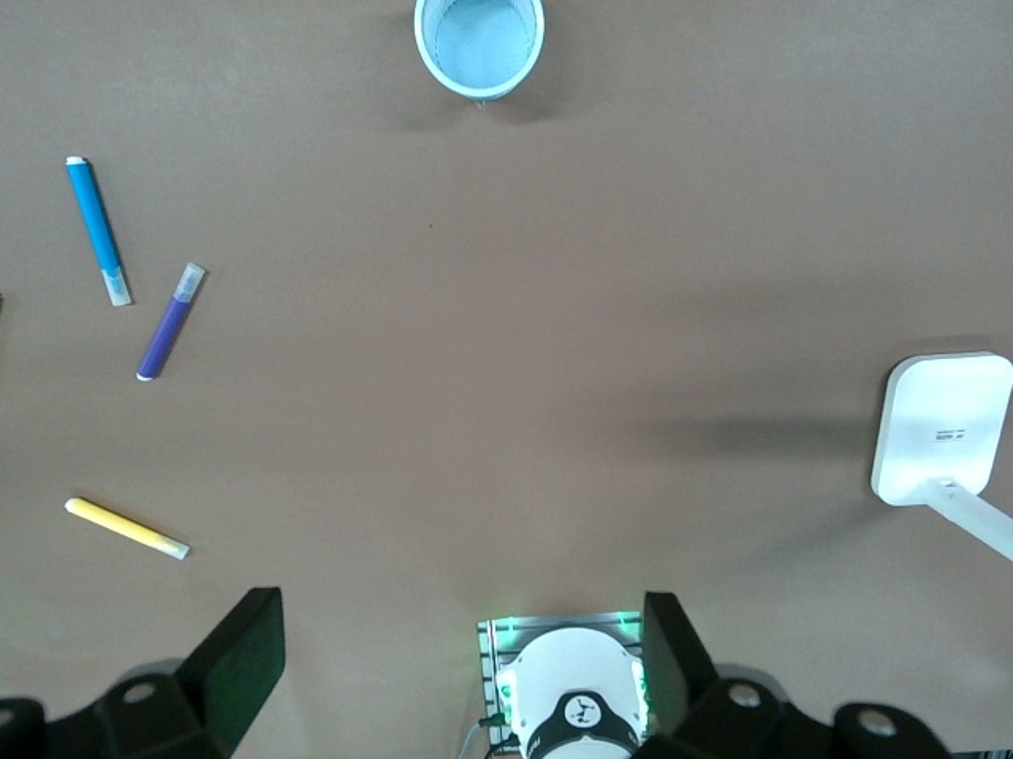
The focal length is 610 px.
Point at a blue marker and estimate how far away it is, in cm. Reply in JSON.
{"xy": [79, 169], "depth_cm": 53.4}
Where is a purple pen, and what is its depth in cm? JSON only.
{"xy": [174, 317], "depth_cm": 58.3}
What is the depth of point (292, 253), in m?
0.570
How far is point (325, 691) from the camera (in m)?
0.762
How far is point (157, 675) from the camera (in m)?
0.111
